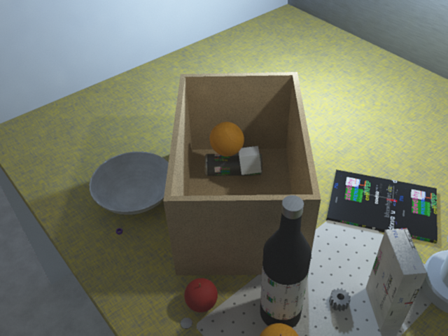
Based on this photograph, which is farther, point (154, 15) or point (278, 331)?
point (154, 15)

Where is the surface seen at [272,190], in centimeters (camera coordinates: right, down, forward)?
(11.2, 5.1, 109.3)

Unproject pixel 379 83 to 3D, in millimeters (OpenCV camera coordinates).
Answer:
(457, -249, 1397)

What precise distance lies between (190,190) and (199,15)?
711mm

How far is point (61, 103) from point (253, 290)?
0.81 metres

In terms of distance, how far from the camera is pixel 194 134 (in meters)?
1.16

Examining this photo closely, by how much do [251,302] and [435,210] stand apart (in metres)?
0.46

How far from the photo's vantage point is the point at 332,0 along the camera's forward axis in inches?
63.40

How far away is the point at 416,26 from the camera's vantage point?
1.41 metres

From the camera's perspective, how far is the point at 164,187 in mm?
1089

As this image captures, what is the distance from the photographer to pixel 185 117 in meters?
1.04

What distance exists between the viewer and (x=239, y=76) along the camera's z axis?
41.25 inches

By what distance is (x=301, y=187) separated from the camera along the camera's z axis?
36.54 inches

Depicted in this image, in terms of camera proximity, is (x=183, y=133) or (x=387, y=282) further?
(x=183, y=133)

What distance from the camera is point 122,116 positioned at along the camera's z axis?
1.31 m

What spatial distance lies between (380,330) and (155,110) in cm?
81.1

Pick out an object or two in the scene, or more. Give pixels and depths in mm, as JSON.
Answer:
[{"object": "bottle", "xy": [285, 267], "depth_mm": 718}, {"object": "gear", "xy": [337, 297], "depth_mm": 887}]

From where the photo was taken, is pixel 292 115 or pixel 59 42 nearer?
pixel 292 115
